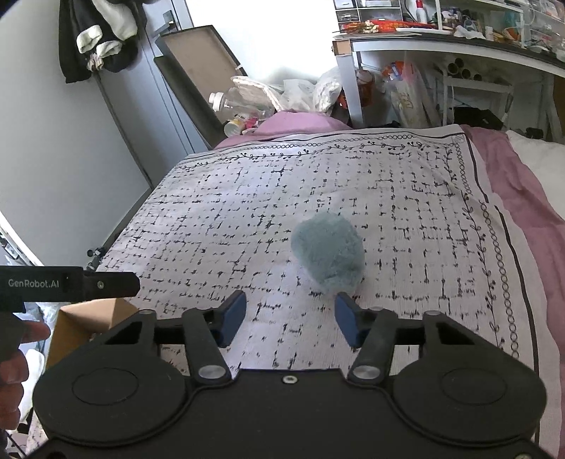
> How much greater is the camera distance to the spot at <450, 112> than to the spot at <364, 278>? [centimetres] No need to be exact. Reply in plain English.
Roughly 50 centimetres.
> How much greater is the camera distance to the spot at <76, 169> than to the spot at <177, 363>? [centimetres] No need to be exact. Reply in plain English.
Roughly 80 centimetres.
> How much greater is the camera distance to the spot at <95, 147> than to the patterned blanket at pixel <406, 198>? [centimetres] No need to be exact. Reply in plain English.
Roughly 80 centimetres.
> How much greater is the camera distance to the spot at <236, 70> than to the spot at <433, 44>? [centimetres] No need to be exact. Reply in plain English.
Roughly 56 centimetres.
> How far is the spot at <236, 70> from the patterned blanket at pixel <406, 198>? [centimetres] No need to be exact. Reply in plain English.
Best guess: 97 centimetres.
